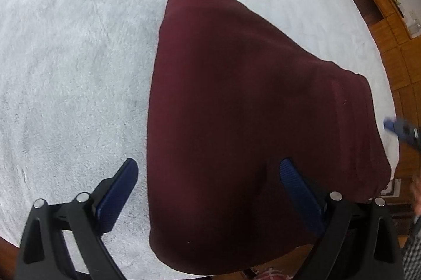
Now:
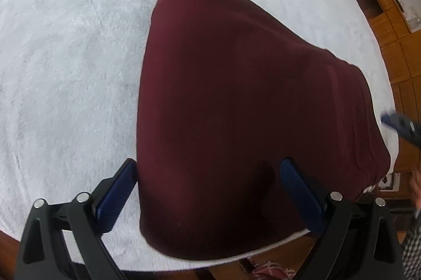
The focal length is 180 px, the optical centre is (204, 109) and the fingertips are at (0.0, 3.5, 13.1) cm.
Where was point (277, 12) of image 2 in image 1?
[282, 24]
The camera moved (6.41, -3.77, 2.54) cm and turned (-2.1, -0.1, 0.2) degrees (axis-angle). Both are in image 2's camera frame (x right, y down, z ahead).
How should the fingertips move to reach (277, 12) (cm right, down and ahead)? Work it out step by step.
In image 1: (282, 24)
Lens distortion: too large to triangulate
Depth by eye ≈ 25.3 cm
Right of the camera ≈ 12.3 cm
Down from the camera ≈ -16.3 cm
Offset = (right, down, depth) − fingertips = (12.3, -16.3, 25.3) − (0.0, 3.5, 13.1) = (12.3, -19.8, 12.2) cm
Is that point where the fingertips would close? no
